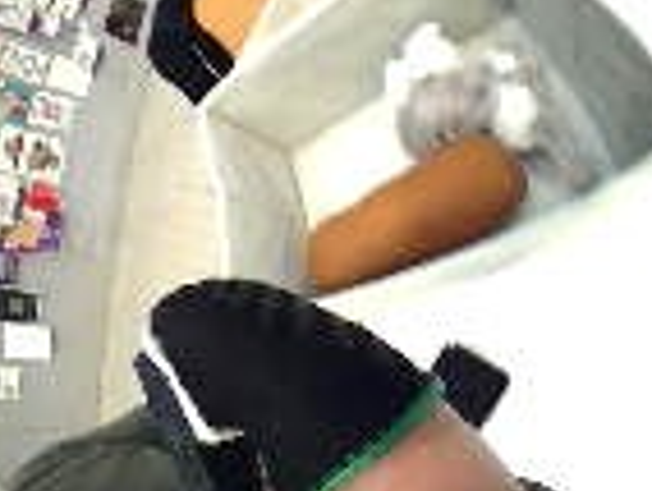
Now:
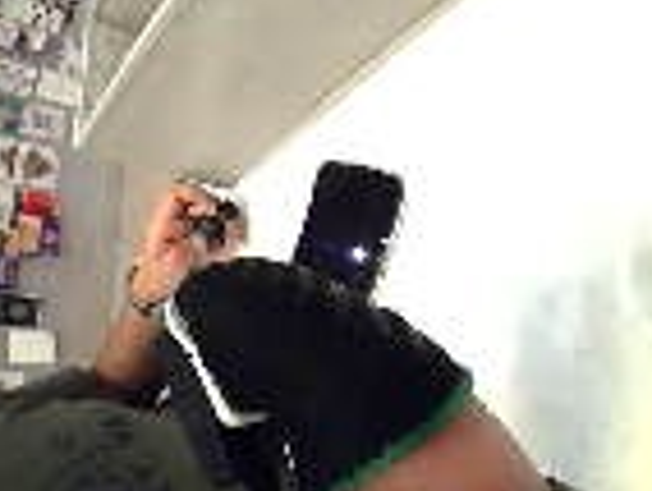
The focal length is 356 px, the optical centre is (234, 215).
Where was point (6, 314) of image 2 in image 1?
[5, 309]
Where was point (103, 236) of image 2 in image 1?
[105, 234]
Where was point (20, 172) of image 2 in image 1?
[25, 163]
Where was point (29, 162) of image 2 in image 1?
[35, 153]
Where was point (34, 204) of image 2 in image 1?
[37, 197]
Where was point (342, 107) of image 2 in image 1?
[491, 271]
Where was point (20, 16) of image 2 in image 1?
out of view
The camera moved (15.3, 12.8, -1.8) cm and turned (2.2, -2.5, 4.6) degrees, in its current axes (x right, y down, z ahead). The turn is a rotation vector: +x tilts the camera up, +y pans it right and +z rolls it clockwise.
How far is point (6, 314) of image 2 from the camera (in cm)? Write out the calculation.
Match in image 1: (5, 309)
Lens distortion: too large to triangulate
Estimated depth ≈ 182.8 cm
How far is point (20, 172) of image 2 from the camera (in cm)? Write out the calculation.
Match in image 1: (25, 163)
Lens distortion: too large to triangulate
Estimated depth ≈ 194.0 cm
